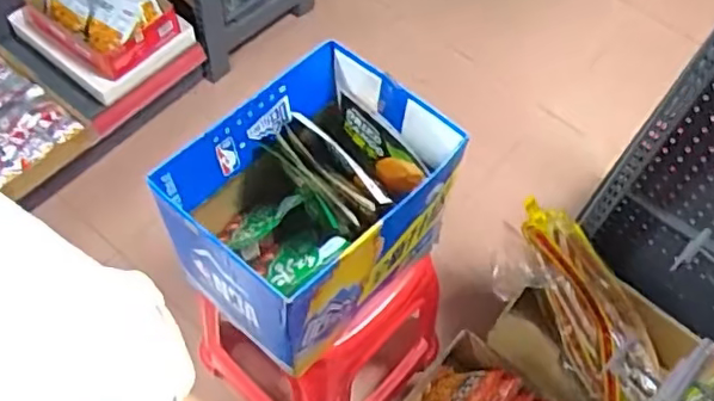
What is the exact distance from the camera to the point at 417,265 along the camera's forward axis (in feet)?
3.419

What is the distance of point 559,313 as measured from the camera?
122.8 centimetres

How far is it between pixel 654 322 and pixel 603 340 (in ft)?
0.302

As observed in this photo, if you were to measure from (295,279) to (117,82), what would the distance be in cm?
83.9

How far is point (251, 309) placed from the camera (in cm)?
83.3

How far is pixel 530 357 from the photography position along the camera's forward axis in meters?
1.264

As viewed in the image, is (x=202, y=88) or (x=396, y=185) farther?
(x=202, y=88)

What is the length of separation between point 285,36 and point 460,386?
108.6 centimetres

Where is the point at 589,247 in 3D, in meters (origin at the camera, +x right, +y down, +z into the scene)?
(0.399, 0.081, 1.184)

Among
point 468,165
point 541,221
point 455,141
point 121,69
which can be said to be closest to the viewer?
point 455,141

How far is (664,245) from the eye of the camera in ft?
3.788

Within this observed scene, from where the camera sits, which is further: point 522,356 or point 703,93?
point 522,356

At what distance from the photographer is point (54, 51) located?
153.7 cm

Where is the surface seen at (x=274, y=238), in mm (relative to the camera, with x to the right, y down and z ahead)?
(-114, 52, 950)

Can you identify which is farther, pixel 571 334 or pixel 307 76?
pixel 571 334

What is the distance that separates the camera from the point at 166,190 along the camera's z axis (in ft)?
2.607

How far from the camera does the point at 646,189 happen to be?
43.37 inches

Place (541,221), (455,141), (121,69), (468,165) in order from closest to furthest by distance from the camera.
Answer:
(455,141), (541,221), (121,69), (468,165)

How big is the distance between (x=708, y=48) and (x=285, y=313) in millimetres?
600

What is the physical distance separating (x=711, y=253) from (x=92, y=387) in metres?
1.018

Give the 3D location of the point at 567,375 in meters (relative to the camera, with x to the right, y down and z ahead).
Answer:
(0.381, 0.316, 1.245)

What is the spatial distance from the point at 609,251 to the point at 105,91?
1.087 meters

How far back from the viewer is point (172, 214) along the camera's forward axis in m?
0.783
